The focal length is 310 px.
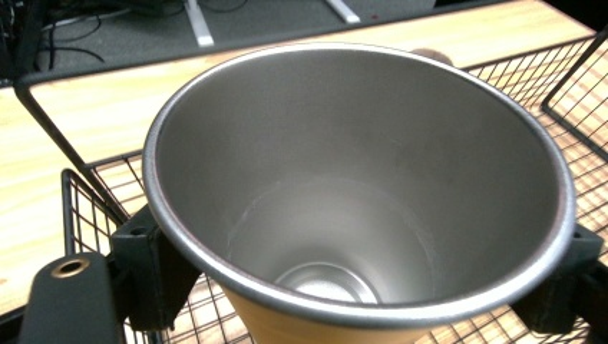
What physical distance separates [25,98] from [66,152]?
0.03 m

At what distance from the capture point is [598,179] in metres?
0.25

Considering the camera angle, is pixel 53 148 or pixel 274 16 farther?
pixel 274 16

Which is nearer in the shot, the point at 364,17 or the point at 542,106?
the point at 542,106

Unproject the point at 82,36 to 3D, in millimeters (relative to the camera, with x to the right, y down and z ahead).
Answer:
(-967, -593, 1345)

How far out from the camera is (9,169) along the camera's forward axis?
0.704 feet

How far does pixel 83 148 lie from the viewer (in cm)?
23.0

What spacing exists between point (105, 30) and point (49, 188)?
152.5 cm

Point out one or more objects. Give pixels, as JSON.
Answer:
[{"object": "cup", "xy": [359, 194]}]

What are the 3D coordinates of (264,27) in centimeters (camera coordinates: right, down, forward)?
(-19.0, -69.3, 148.8)

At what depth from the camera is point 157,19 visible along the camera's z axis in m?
1.47

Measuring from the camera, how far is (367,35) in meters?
0.35

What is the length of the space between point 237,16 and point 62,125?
1487mm

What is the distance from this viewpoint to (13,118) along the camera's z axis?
24.2 centimetres

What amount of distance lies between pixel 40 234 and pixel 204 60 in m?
0.20

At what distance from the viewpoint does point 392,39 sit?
35.0 centimetres

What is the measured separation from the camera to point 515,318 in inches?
7.09

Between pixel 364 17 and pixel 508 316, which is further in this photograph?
pixel 364 17
